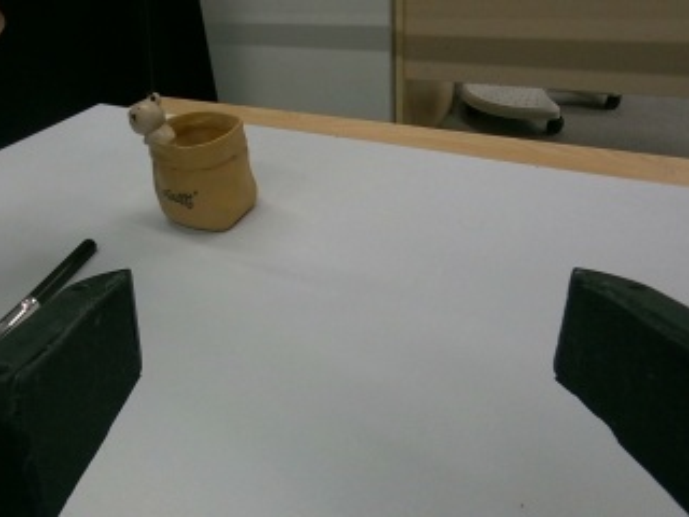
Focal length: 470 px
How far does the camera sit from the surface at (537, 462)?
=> 216 millimetres
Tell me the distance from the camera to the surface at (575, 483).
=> 207 millimetres
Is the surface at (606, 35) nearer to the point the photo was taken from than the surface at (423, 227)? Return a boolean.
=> false
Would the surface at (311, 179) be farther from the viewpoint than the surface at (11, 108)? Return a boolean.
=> false
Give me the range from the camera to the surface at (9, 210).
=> 432 millimetres
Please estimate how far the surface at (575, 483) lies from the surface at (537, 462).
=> 16 millimetres
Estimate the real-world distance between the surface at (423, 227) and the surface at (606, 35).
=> 1216 millimetres
